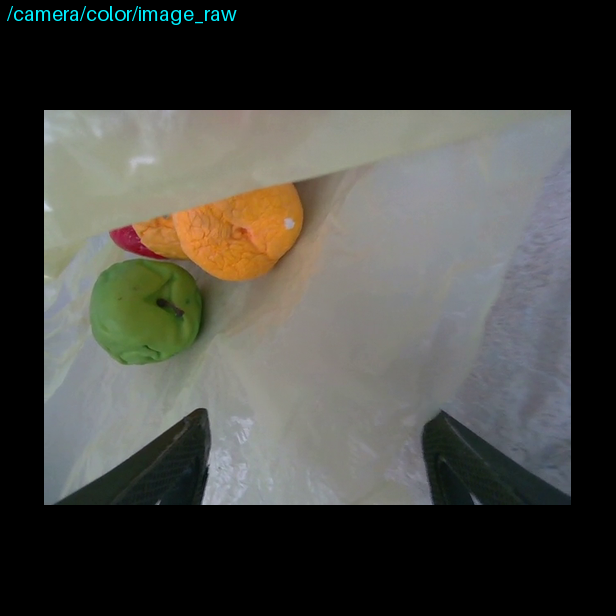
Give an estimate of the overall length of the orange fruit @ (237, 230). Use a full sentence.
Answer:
The overall length of the orange fruit @ (237, 230) works out to 2.4 in.
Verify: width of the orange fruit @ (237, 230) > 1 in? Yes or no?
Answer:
yes
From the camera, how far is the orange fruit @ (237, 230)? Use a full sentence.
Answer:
The orange fruit @ (237, 230) has a depth from the camera of 6.3 in.
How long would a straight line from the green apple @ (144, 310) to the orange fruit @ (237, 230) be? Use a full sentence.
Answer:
The green apple @ (144, 310) and the orange fruit @ (237, 230) are 3.2 in apart.
